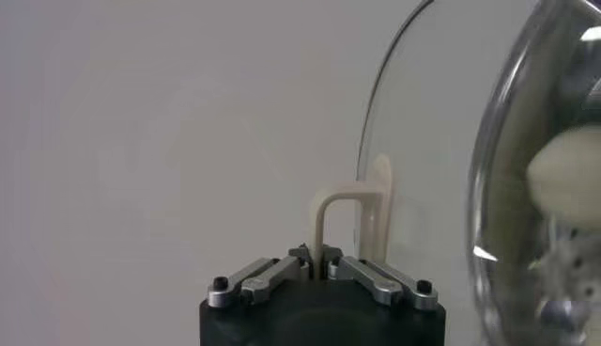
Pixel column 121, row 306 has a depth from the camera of 59.3 cm.
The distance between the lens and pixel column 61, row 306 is 58.7 cm.
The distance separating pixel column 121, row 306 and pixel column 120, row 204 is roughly 21.1 cm.
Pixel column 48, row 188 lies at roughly 52.9 cm from the camera.
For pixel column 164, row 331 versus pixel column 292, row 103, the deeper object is pixel column 164, row 331.
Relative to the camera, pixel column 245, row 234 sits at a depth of 54.3 cm.
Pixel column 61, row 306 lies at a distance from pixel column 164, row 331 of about 20.2 cm.
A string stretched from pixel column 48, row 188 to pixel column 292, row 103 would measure 44.8 cm.
